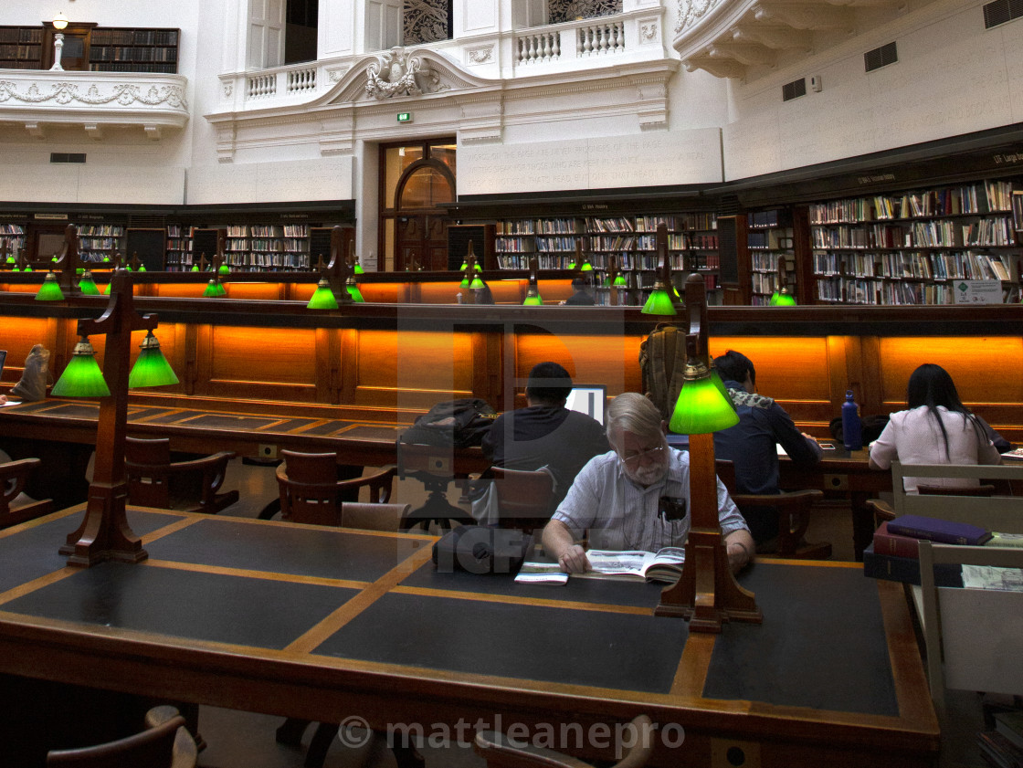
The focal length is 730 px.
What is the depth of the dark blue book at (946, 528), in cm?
163.9
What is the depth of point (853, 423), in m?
3.607
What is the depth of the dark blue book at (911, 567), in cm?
165.3
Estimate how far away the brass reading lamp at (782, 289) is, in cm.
555.5
